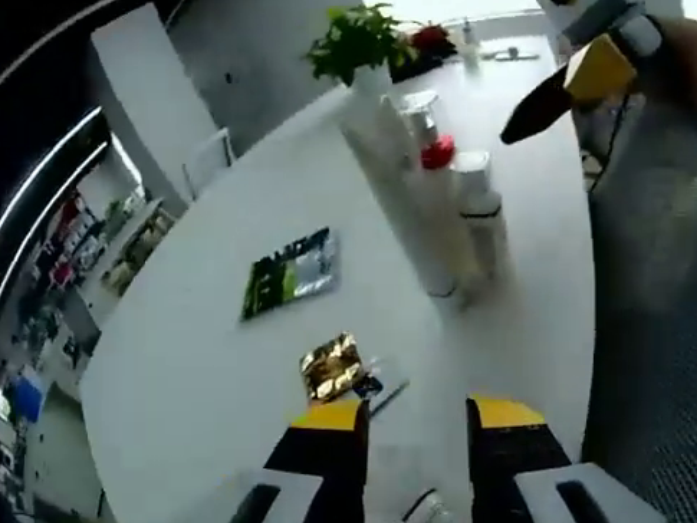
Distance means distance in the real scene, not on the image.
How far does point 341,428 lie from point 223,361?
319 millimetres

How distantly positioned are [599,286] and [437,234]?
162 millimetres

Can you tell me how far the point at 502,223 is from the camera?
0.203 meters

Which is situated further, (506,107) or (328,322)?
(506,107)

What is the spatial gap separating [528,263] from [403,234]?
141mm

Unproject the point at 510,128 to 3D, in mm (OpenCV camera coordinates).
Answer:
(96, -84, 155)

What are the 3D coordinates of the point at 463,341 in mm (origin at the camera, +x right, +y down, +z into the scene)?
(91, 64, 226)

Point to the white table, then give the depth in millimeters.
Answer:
(203,348), 390 millimeters

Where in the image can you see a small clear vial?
(421, 507)

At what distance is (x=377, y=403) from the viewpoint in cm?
22.3

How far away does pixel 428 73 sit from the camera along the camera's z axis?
0.920 meters

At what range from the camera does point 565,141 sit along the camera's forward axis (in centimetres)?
33.6

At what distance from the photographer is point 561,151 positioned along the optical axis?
32.5 cm

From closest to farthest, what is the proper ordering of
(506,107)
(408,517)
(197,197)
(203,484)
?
(408,517)
(203,484)
(506,107)
(197,197)

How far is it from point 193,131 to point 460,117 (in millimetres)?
2501

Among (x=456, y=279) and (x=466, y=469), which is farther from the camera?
(x=456, y=279)

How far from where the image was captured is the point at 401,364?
0.786ft

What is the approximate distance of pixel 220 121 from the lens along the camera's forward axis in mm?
2855

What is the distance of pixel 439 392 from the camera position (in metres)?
0.207
